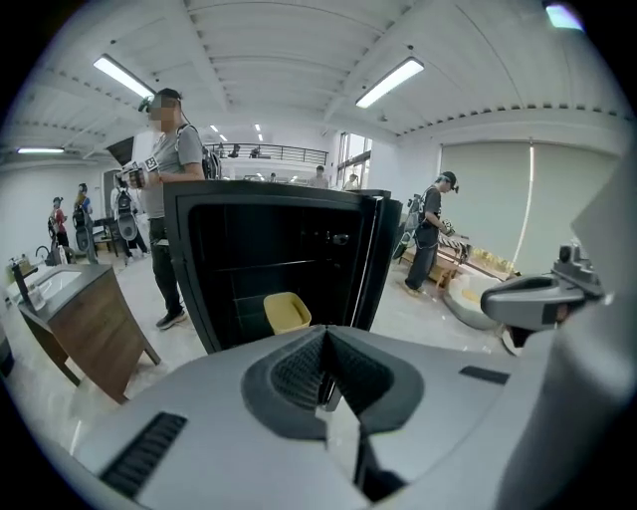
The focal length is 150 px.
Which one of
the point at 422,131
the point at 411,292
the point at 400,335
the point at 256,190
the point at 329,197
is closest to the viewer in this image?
the point at 256,190

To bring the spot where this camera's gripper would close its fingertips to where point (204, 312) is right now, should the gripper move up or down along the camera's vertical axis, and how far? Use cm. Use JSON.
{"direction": "down", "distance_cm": 4.7}

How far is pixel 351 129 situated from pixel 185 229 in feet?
12.100

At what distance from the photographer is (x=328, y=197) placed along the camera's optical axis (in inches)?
9.81

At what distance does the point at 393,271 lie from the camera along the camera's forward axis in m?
2.483

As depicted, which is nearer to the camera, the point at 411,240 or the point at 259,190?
the point at 259,190

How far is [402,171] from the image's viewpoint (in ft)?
9.912

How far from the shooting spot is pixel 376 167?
374.5 cm

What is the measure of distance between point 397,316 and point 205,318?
168.8cm

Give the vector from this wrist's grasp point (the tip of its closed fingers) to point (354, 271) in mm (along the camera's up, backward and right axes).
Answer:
(14, -234, 73)

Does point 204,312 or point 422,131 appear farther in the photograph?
point 422,131

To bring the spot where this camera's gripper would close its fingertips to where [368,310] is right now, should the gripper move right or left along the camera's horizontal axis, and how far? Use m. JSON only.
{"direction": "right", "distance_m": 0.113}

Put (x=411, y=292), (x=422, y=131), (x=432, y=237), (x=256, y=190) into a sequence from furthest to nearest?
(x=422, y=131) → (x=411, y=292) → (x=432, y=237) → (x=256, y=190)

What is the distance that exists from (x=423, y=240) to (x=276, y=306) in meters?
1.818

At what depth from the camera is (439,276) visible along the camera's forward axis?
1795 mm

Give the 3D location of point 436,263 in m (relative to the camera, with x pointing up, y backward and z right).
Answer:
(-0.125, -1.824, 1.650)

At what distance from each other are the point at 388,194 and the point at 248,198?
0.804ft

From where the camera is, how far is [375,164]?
3.759 meters

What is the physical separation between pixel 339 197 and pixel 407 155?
3884 millimetres

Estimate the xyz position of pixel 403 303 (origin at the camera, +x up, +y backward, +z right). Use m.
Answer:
(-0.594, -1.651, 1.016)

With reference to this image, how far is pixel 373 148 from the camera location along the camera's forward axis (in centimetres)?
372.1

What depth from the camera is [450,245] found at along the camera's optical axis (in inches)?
74.70

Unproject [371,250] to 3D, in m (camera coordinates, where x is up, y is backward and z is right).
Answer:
(0.009, -0.303, 0.107)

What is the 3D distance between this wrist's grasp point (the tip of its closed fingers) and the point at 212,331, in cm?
25.9

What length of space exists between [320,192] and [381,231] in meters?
0.142

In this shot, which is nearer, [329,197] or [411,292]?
[329,197]

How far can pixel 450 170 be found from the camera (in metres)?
2.154
